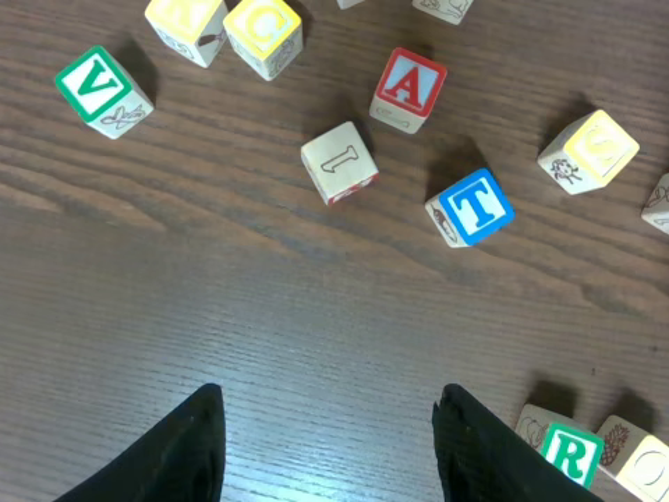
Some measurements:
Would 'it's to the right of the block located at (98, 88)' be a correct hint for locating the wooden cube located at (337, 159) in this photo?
yes
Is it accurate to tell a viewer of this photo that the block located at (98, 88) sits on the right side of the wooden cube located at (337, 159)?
no
